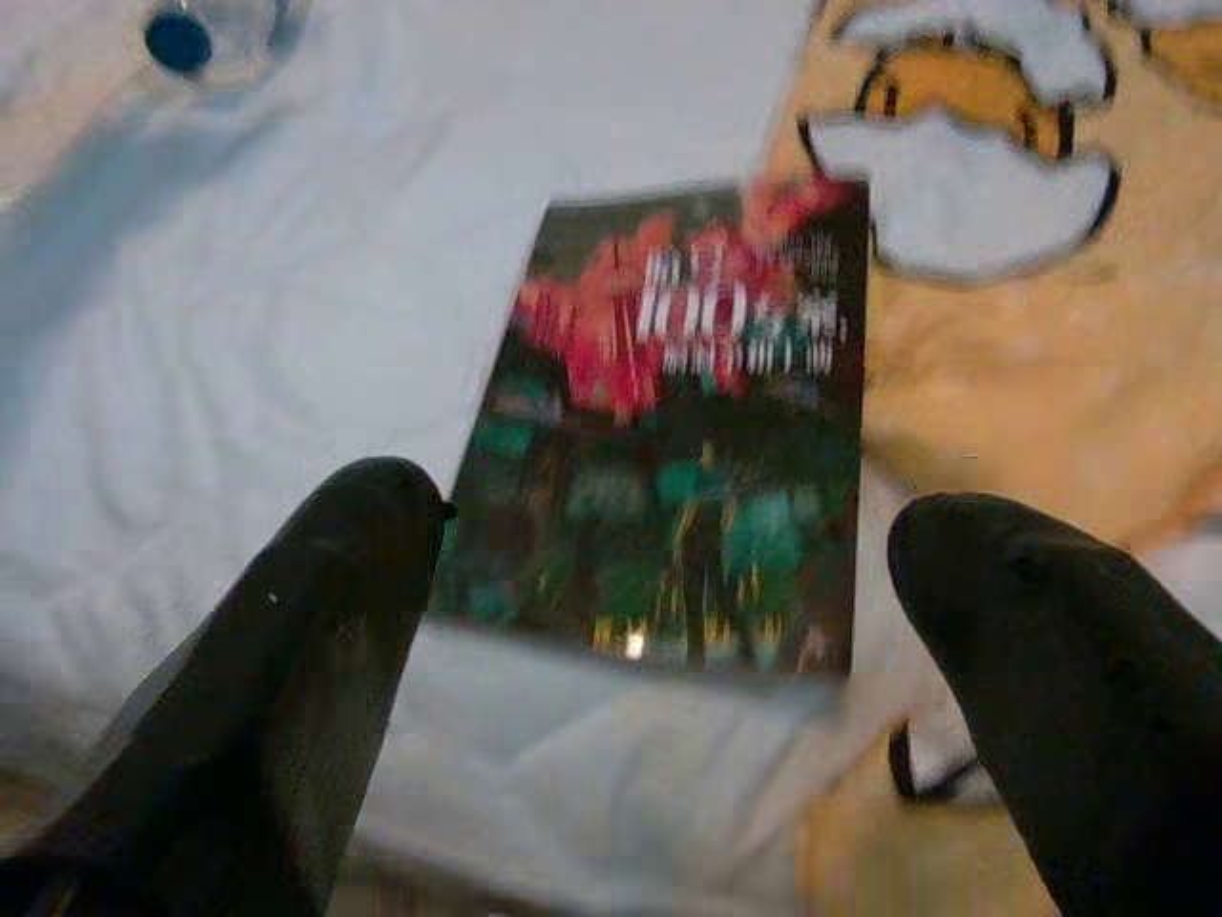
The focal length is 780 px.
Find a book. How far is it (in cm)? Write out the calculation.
Location: (655, 491)
Edge pixels: (480, 411), (860, 428)
Size in the image = √((860 − 480)² + (428 − 411)²) = 380 px
Physical size ≈ 14.0 cm
Distance = focal length × physical size ÷ size in the image = 780 × 14.0 ÷ 380 = 28.7 cm
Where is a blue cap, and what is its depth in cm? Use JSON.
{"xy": [176, 39], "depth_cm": 39.4}
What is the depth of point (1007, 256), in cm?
31.8
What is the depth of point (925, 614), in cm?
9.6
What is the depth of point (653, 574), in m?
0.26
